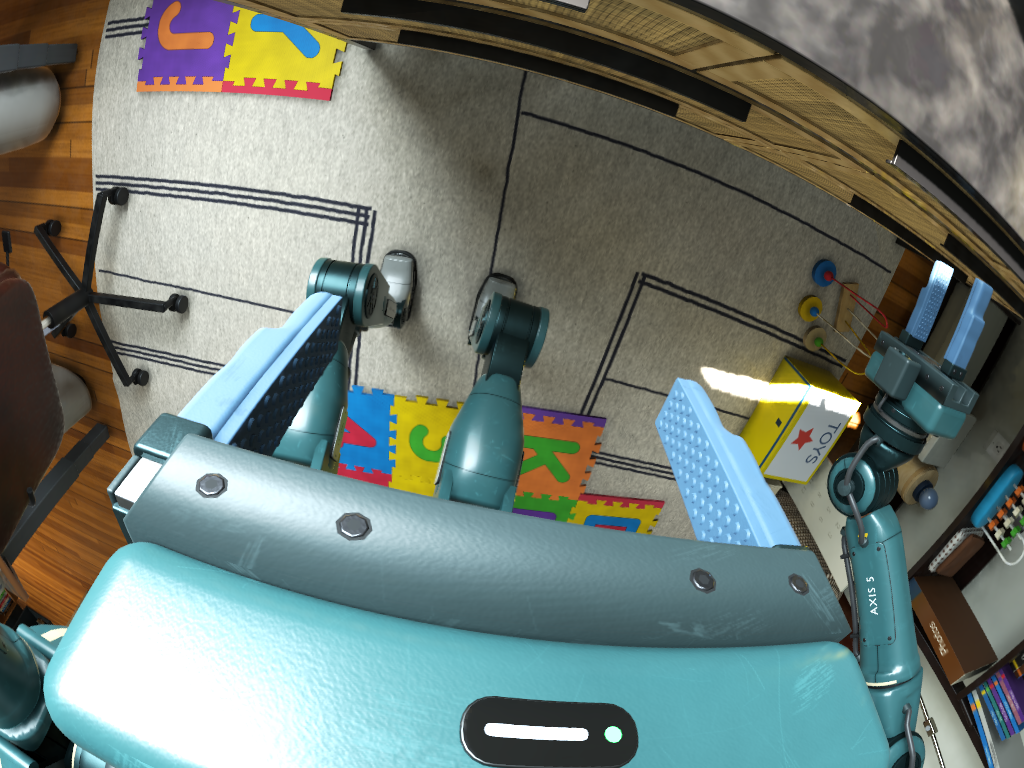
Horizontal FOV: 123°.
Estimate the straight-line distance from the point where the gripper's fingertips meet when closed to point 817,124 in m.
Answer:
0.42

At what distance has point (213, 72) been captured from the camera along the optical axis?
0.86 m

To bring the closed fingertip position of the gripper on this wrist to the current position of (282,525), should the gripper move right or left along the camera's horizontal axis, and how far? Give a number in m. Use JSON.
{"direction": "left", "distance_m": 0.028}

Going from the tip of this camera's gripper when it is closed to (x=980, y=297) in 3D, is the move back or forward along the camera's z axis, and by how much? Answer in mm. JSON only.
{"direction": "forward", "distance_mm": 94}

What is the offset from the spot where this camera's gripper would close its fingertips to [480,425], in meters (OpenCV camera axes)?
(-0.042, 0.063, 0.497)

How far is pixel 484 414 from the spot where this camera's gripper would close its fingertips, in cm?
50.9

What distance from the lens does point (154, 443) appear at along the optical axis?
0.219ft

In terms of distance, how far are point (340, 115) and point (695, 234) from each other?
0.92 meters

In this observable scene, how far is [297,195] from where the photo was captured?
1.06 metres

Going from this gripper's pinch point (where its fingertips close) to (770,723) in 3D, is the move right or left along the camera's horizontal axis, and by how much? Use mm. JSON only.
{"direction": "right", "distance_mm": 33}

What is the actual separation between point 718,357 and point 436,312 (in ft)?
2.65

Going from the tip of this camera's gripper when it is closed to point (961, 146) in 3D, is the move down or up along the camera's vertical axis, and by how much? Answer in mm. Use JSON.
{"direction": "up", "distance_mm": 163}

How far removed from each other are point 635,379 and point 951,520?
1.28 meters

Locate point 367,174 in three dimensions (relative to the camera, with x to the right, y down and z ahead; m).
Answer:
(-0.349, -0.506, 1.045)

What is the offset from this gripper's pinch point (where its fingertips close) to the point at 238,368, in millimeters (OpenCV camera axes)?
(-61, 3, -56)

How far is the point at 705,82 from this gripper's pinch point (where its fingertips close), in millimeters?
408

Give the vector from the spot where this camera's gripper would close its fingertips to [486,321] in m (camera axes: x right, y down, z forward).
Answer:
(-0.037, -0.087, 0.562)

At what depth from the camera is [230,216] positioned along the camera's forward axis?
1.08 m

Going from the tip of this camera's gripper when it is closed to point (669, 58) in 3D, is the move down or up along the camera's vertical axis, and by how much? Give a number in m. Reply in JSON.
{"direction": "up", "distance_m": 0.277}

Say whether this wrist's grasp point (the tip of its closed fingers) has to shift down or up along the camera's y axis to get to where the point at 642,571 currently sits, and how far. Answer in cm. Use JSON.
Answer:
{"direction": "down", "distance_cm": 3.3}
